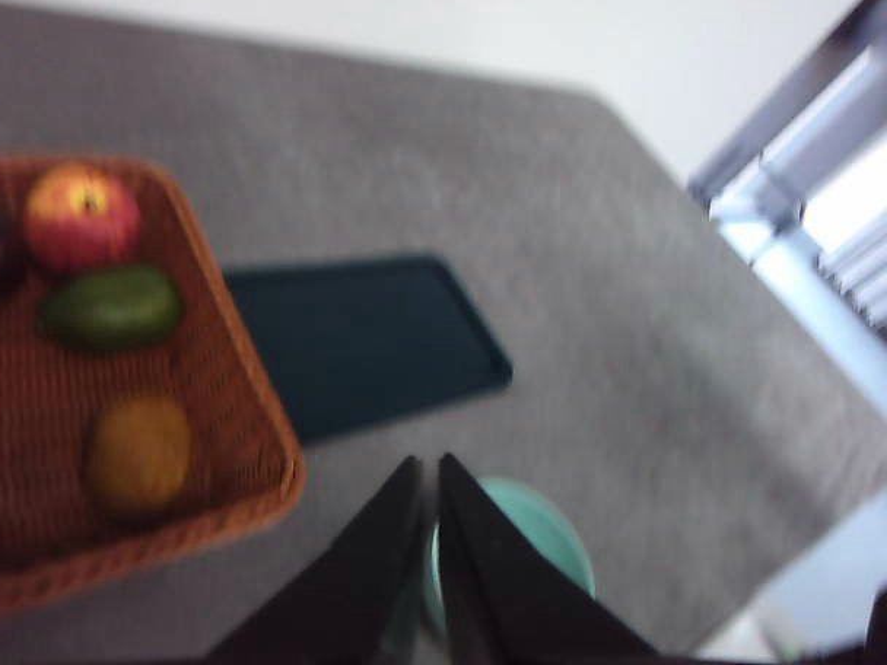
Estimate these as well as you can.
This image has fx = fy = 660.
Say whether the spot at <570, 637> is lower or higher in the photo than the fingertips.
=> Lower.
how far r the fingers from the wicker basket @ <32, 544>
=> 12.8 inches.
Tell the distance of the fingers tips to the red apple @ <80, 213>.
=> 14.8 inches.
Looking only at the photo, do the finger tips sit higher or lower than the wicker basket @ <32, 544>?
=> Higher.
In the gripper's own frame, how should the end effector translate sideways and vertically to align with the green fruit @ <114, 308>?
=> Left: 7.7 inches, then down: 2.6 inches.
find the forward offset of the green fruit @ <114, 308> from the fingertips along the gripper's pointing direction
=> 10.9 inches.
